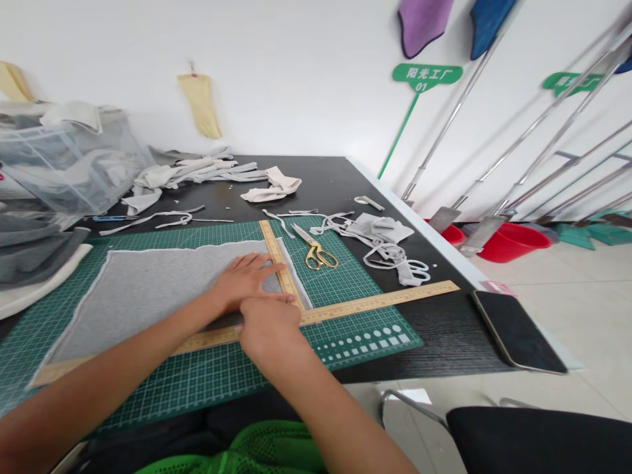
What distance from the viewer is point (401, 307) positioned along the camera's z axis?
0.39 m

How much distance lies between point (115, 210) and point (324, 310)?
2.328 ft

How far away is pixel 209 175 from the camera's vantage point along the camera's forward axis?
0.78 meters

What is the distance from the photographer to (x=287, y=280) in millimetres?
400

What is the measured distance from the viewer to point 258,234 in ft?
1.71

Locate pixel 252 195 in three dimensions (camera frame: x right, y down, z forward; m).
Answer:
(-0.213, -0.180, 0.642)

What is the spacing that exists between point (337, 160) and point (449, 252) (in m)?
0.87

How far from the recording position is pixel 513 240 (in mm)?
1632

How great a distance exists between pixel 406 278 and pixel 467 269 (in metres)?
0.17

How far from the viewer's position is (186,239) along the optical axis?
478mm

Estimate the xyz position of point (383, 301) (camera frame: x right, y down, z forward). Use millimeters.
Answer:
(121, 157, 391)

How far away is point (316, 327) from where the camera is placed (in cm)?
33.6

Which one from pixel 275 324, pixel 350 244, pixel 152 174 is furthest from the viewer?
pixel 152 174

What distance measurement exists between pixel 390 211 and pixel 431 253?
9.20 inches

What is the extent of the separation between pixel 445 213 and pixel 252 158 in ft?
4.42

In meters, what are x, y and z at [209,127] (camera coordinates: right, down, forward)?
(-0.523, -0.709, 0.926)

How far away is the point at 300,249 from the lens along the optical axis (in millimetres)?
487

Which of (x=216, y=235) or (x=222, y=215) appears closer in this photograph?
(x=216, y=235)

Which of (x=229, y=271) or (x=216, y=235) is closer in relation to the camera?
(x=229, y=271)

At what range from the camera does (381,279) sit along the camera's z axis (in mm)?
447

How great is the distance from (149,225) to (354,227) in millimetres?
571

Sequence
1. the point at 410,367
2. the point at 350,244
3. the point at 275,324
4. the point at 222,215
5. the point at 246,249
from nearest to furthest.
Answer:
the point at 275,324 → the point at 410,367 → the point at 246,249 → the point at 350,244 → the point at 222,215

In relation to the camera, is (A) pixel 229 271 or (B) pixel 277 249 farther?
(B) pixel 277 249
